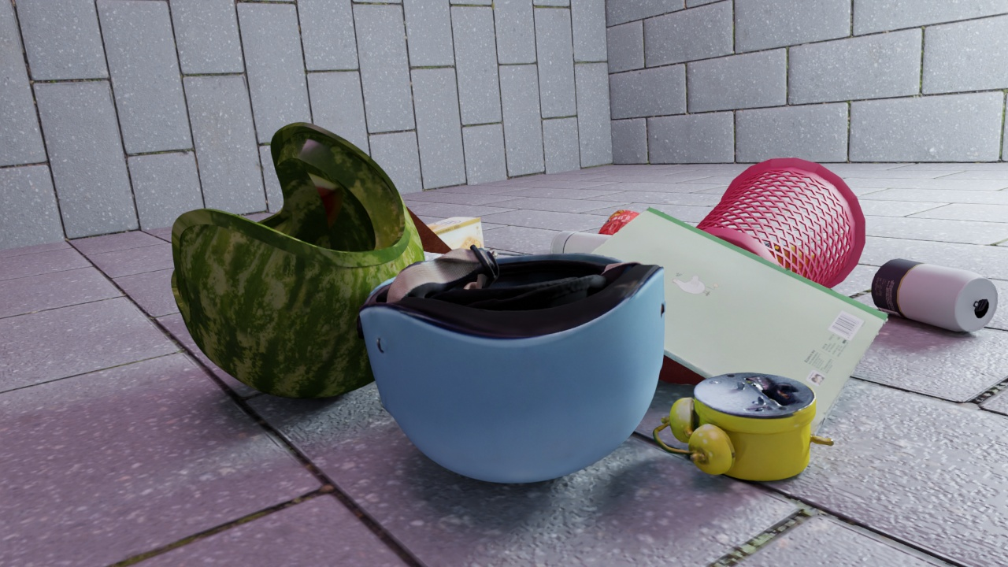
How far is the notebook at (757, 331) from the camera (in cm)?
65.7
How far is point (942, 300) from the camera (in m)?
0.751
